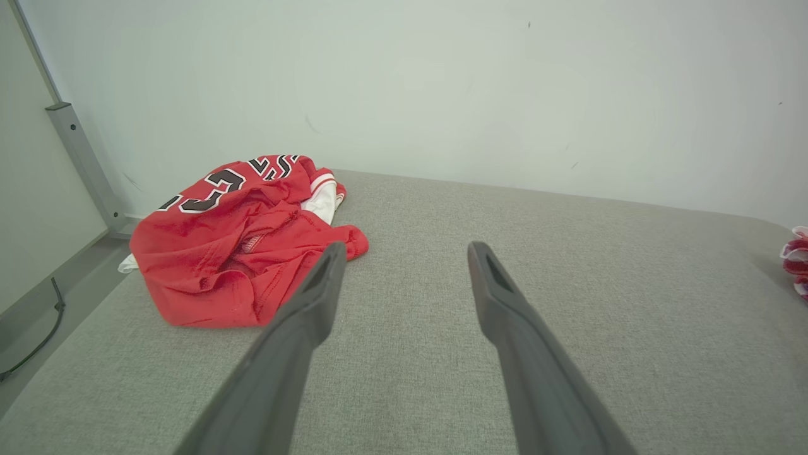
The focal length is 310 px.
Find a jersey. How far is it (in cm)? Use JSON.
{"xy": [240, 252], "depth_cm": 30.6}
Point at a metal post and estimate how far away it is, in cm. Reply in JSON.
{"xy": [82, 163], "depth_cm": 65.0}
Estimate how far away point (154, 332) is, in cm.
25.0
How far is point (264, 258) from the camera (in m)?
0.292
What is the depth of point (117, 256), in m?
0.786
